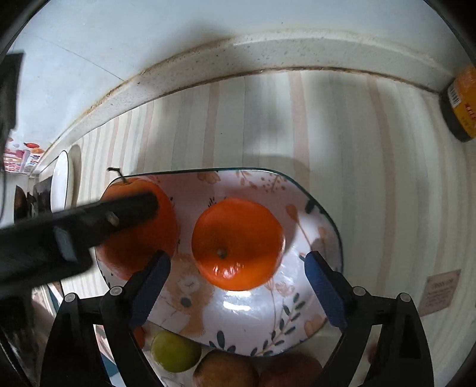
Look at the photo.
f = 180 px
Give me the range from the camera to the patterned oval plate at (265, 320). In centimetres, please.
13.4 cm

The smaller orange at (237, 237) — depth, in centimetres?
9.9 cm

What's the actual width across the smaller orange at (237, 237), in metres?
0.057 m

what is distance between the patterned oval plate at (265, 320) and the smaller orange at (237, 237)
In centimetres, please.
9.3 cm

